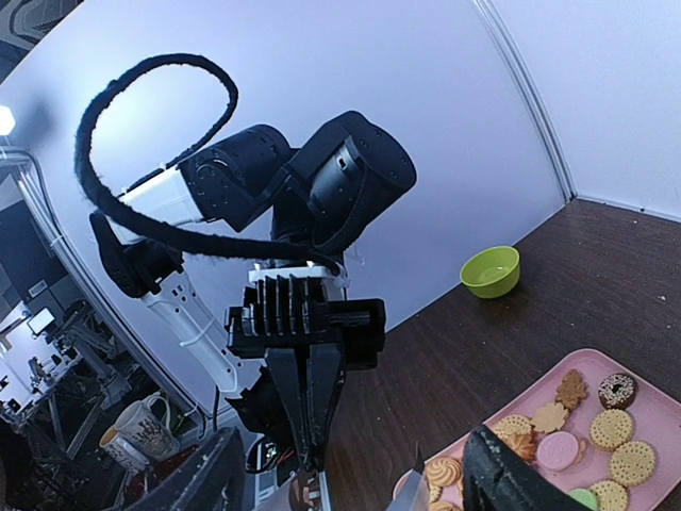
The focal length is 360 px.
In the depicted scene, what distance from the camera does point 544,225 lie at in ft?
2.272

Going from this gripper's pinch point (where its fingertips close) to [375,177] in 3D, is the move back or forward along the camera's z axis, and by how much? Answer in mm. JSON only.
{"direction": "forward", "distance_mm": 119}

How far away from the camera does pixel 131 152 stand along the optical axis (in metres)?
0.571

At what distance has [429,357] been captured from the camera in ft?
1.853

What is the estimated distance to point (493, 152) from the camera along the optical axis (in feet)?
2.303

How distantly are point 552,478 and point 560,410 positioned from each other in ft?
0.263

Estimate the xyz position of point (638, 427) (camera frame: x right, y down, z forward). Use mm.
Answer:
(300, 179, 254)

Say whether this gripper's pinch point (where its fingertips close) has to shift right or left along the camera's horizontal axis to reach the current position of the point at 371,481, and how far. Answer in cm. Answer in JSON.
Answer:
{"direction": "right", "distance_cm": 3.2}

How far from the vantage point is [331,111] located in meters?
0.625

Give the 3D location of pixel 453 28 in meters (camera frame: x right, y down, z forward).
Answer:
(0.222, -0.463, 0.623)

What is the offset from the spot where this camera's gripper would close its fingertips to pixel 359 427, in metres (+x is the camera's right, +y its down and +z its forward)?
(0.018, 0.212, 0.415)

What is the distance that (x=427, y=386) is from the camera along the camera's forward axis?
50.8cm

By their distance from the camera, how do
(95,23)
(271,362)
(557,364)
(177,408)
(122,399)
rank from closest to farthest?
(271,362)
(557,364)
(95,23)
(177,408)
(122,399)

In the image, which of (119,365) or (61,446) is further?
(61,446)

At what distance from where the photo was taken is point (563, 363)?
0.383 metres

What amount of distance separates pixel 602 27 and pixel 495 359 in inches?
21.98

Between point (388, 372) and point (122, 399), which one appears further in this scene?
point (122, 399)

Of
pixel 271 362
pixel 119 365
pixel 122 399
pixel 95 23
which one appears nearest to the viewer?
pixel 271 362

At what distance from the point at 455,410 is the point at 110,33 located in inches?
34.74

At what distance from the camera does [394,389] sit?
0.544m

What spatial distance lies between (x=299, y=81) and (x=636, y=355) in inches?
26.60

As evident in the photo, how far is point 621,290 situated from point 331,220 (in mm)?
459

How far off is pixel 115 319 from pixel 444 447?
2.201ft

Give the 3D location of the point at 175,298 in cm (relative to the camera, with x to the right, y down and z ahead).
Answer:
(-22.4, 6.0, 43.5)

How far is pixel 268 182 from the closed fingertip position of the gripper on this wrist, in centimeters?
20.8

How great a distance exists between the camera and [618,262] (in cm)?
46.8

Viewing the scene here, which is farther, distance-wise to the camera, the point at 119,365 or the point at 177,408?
the point at 119,365
